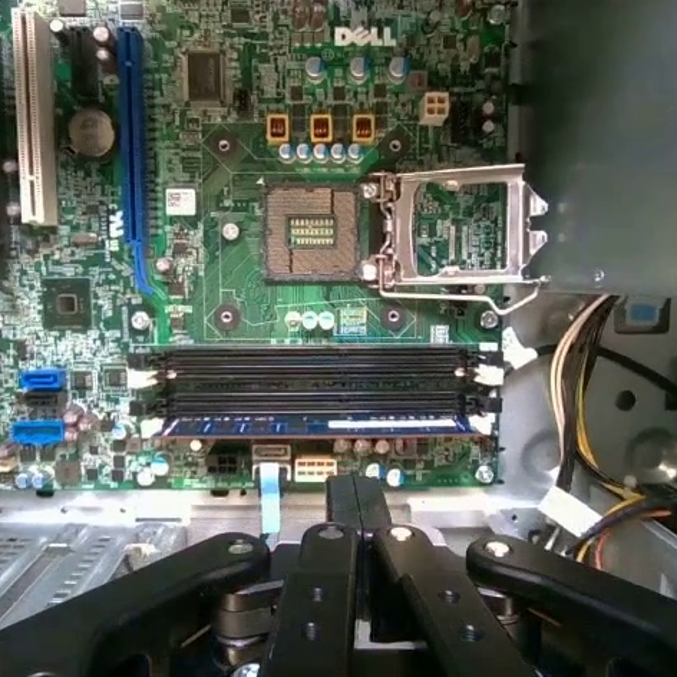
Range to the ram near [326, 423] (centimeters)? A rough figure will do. 24 centimeters
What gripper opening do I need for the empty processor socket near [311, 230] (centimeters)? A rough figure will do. 4 centimeters
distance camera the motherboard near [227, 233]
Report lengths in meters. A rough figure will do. 0.25 meters
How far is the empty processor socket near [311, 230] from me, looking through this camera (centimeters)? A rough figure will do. 25 centimeters
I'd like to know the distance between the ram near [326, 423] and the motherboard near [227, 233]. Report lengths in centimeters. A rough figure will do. 9 centimeters
